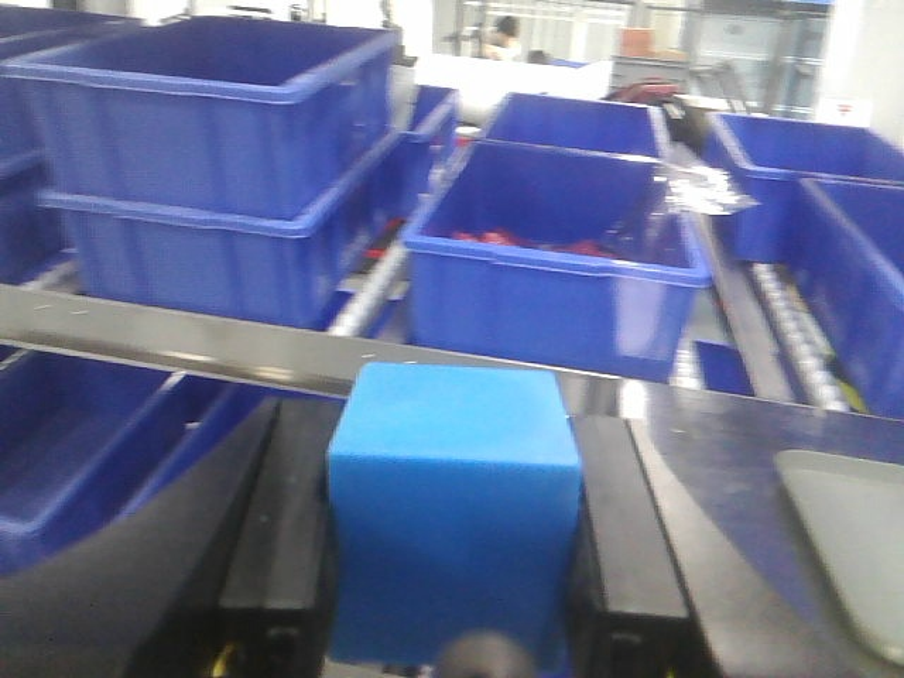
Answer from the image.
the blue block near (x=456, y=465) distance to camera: 9.1 cm
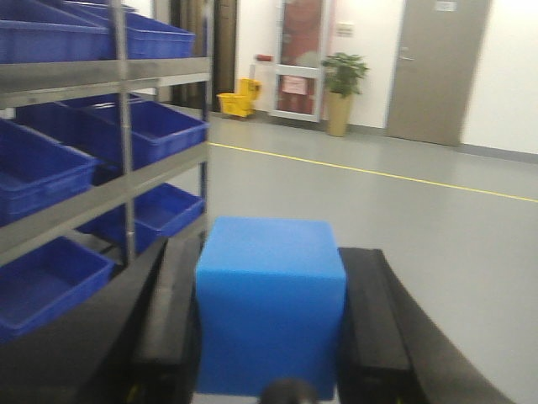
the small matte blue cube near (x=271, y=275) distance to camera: 9.4 cm
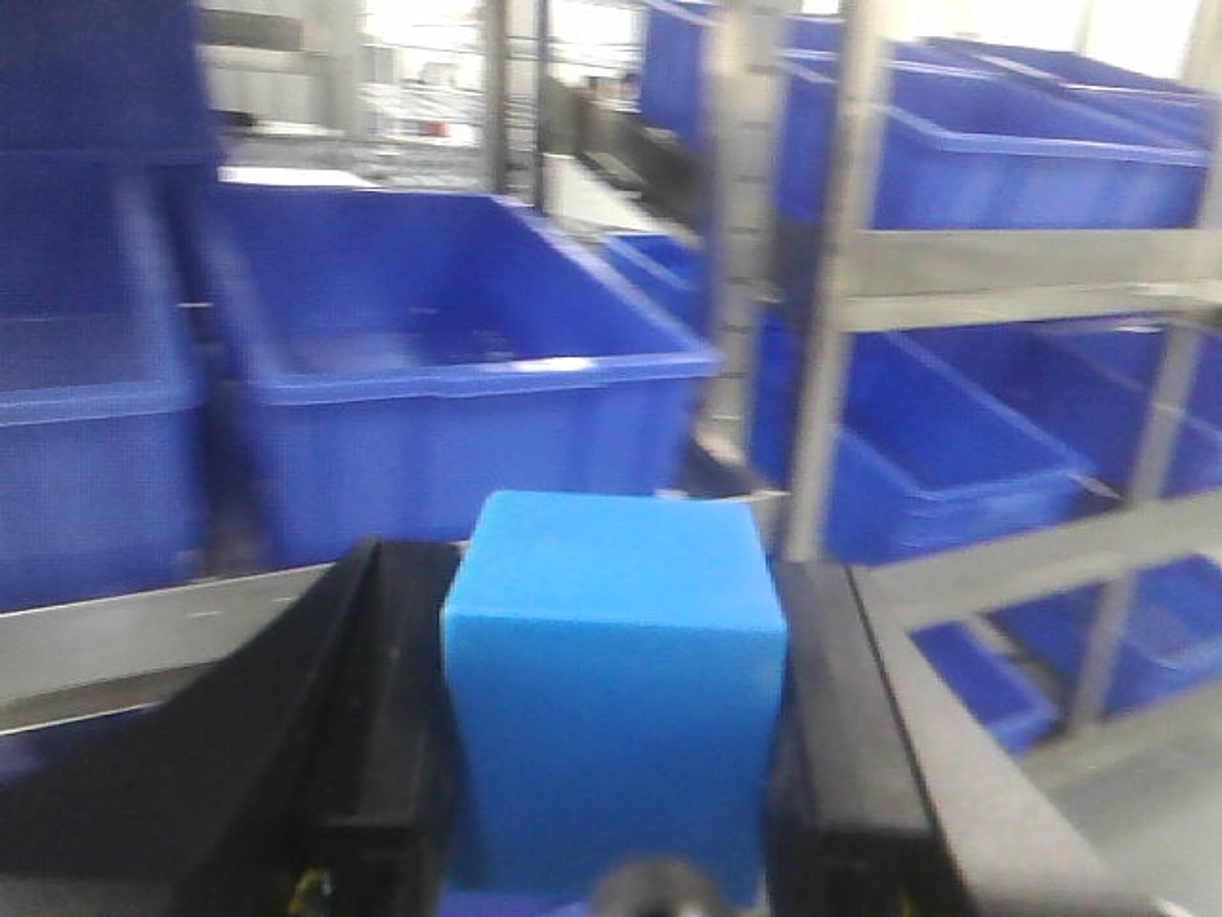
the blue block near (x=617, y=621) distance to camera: 9.0 cm
